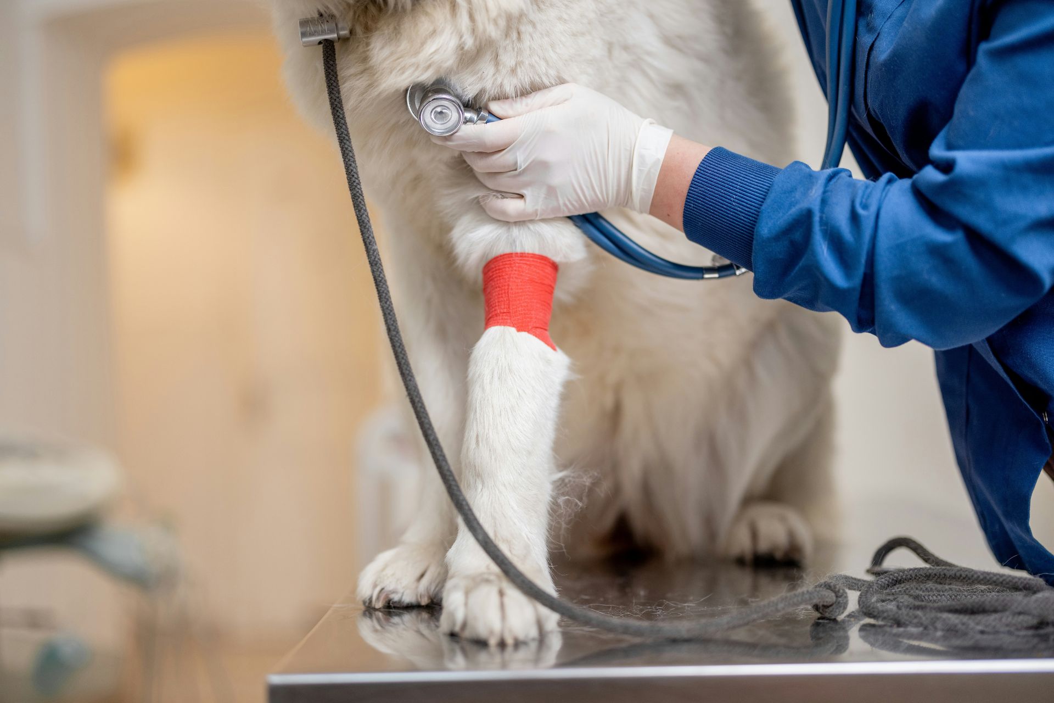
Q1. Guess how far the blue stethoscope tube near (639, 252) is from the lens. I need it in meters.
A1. ~0.835 meters

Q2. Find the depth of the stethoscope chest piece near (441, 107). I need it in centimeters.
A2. ~76.3 centimeters

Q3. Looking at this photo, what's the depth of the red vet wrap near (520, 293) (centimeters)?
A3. ~77.6 centimeters

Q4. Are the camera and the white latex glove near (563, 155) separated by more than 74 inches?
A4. no

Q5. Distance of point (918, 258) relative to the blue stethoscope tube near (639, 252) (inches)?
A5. ~8.6 inches

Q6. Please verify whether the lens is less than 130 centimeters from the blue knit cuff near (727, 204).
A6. yes

